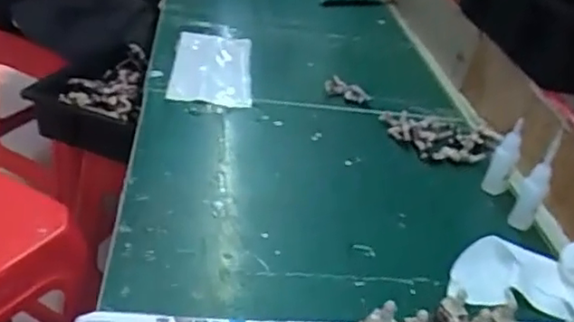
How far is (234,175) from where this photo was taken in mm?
613

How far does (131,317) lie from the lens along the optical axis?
1.436 ft

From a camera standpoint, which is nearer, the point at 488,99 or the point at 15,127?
the point at 488,99

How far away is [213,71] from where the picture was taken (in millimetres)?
787

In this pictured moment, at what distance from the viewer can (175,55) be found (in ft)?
2.68

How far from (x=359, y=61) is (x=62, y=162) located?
56.4 centimetres

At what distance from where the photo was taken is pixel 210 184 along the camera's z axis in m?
0.59

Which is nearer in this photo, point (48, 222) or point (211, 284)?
point (211, 284)

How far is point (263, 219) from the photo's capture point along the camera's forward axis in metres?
0.56

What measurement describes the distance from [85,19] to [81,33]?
0.05m

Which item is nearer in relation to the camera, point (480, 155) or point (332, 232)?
point (332, 232)

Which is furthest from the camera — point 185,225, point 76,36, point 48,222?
point 76,36

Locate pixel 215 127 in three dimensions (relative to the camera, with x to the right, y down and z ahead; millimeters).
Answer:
(-78, -37, 681)

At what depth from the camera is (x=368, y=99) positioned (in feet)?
2.54

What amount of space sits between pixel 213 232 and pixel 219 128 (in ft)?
0.56

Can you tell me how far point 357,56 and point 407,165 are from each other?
10.16 inches

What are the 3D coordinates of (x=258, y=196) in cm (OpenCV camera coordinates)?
(-2.7, 3.4, 59.3)

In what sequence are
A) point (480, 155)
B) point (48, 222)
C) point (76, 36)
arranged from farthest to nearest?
1. point (76, 36)
2. point (48, 222)
3. point (480, 155)

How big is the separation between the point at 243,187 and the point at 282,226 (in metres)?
0.07

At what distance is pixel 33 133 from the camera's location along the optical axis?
157.0 cm

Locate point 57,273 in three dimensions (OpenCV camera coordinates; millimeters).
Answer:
(-325, 160, 889)

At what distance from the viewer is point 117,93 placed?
1097 millimetres

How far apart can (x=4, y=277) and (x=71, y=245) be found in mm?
122
